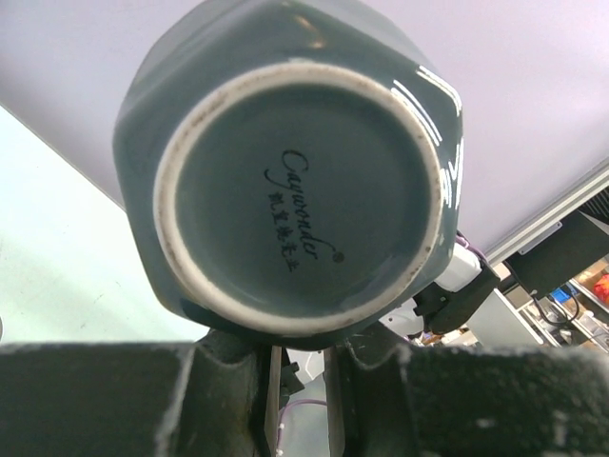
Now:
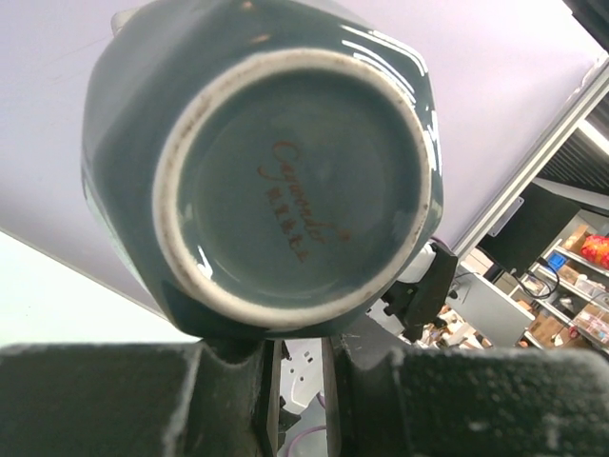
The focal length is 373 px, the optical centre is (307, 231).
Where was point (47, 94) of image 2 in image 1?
[116, 18]
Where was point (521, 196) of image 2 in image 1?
[561, 221]
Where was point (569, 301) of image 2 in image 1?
[569, 334]
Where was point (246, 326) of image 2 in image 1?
on the gripper
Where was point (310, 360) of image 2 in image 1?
hidden
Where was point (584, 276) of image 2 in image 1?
[591, 313]
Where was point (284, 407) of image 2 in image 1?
[296, 373]
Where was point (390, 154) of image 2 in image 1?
moved
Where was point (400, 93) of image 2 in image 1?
moved
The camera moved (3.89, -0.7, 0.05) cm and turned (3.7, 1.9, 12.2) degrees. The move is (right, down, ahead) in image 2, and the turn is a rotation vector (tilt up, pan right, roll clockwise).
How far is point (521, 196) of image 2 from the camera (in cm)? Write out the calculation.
In image 1: (561, 221)
Lens distortion: small
Without the rotation = (561, 221) rotated by (-3.7, -1.9, -12.2) degrees = (537, 194)
Parallax in x = 537 - 521 = 16 px
Pixels from centre = 537 - 307 = 230 px
Depth = (focal length × move right - pixels from centre × move ahead) / parallax = (373 × 3.89 - 230 × 0.05) / 16 = (1450.97 - 11.5) / 16 = 1439.47 / 16 = 90.0 cm
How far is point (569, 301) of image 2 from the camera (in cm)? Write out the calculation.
In image 1: (569, 334)
Lens distortion: small
Without the rotation = (569, 334) rotated by (-3.7, -1.9, -12.2) degrees = (573, 301)
Parallax in x = 573 - 569 = 4 px, too small to triangulate
Estimated depth ≈ 388.1 cm
